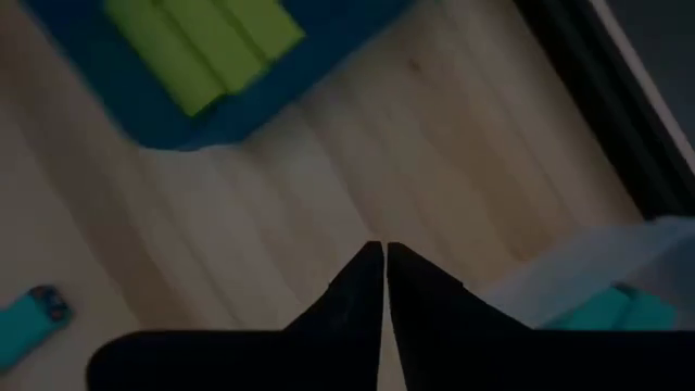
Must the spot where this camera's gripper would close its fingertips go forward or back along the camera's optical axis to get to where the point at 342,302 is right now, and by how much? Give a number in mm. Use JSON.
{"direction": "back", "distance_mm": 42}

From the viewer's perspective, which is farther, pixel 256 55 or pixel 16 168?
pixel 16 168

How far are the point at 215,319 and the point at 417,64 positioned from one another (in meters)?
0.184

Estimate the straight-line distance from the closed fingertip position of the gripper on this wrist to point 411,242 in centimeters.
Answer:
9.1

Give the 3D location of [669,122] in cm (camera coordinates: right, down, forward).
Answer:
(15.8, -3.7, 17.3)

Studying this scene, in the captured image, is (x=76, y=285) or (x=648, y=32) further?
(x=76, y=285)

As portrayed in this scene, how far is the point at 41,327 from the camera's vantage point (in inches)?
7.58

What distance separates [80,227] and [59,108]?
0.229 feet

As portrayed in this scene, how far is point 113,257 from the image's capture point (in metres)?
0.204

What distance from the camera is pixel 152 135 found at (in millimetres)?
147

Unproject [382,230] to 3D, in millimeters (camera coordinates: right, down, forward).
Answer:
(18, 18, 198)

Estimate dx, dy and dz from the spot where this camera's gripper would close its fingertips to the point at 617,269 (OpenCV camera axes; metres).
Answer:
(0.092, 0.009, 0.025)

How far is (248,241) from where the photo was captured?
20.1 cm

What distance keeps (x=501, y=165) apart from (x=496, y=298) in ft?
0.236

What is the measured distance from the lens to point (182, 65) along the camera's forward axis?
183 mm

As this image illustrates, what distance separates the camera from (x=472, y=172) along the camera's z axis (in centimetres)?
19.4

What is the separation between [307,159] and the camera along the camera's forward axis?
198mm

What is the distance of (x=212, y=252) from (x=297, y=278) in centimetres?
5.1

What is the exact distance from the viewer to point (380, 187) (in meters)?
0.197

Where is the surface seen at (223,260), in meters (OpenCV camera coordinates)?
(-0.073, 0.036, 0.202)

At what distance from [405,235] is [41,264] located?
21.3 cm

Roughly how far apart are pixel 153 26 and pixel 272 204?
0.365ft

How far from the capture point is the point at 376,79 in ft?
0.638

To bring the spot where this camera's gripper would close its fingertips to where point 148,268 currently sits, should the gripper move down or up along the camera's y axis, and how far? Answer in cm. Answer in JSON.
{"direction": "down", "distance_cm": 2.3}
